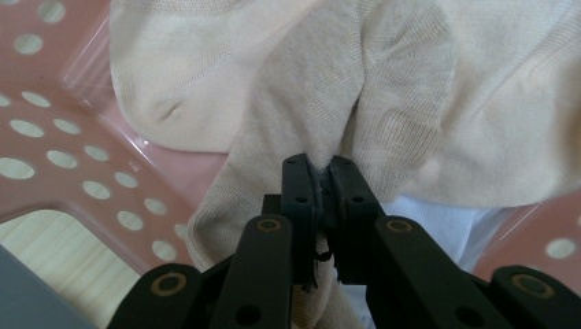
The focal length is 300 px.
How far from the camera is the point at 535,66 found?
0.10m

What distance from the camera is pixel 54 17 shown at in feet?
0.35

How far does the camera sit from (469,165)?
0.10m

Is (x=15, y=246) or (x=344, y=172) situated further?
(x=15, y=246)

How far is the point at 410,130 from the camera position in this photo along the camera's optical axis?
10.0 centimetres

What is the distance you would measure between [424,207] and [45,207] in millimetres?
124

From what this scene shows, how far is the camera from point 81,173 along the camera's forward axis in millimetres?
99

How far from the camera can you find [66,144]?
10.4 centimetres

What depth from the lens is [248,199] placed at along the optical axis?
9.6cm

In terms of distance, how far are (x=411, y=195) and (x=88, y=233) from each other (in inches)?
5.82

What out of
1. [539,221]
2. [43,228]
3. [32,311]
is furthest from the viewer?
[43,228]

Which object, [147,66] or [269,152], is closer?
[269,152]

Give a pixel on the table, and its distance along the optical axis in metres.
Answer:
(62, 258), 0.145 metres

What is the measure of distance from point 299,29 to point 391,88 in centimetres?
3.6

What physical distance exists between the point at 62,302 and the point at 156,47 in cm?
9.4

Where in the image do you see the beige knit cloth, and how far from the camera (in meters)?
(308, 108), 0.085 meters

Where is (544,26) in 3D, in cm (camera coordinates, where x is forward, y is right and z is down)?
(8.9, 7.6, -4.1)

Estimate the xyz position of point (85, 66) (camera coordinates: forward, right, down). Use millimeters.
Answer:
(127, -88, -42)

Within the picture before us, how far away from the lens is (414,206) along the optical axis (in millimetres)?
115
